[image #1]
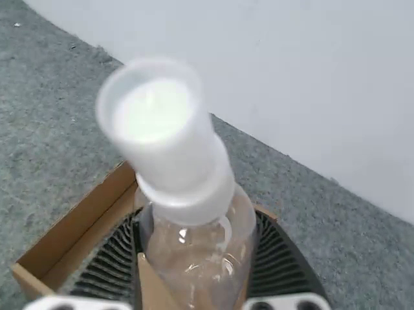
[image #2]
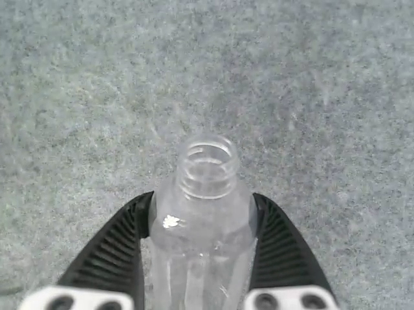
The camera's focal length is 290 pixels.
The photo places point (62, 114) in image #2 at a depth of 8.4 in.
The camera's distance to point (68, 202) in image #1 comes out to 11.7 in.
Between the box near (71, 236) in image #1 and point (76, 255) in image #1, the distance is 0.7 in.
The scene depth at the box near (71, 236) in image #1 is 10.1 in.
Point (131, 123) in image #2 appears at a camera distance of 8.4 in.
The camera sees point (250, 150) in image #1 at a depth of 16.2 in.
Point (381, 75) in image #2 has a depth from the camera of 8.4 in.
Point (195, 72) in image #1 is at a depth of 16.8 in.
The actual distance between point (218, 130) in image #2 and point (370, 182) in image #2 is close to 4.7 in.
